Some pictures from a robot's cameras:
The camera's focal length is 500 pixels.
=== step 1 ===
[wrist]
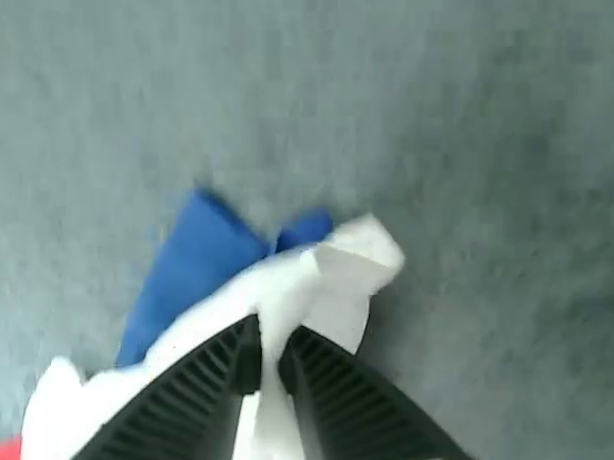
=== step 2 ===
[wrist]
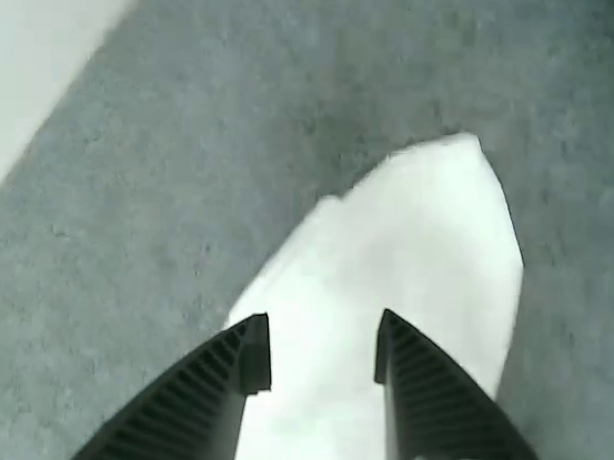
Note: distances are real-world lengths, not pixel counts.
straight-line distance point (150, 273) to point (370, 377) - 17cm
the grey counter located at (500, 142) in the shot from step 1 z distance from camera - 25cm
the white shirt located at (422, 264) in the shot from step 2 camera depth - 31cm
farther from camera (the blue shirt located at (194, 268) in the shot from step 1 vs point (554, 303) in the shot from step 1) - The blue shirt located at (194, 268) in the shot from step 1
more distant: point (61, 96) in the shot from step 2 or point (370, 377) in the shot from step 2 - Point (61, 96) in the shot from step 2
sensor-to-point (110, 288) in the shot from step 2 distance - 37cm
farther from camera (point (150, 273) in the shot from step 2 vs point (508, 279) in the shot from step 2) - Point (150, 273) in the shot from step 2
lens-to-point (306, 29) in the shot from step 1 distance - 29cm
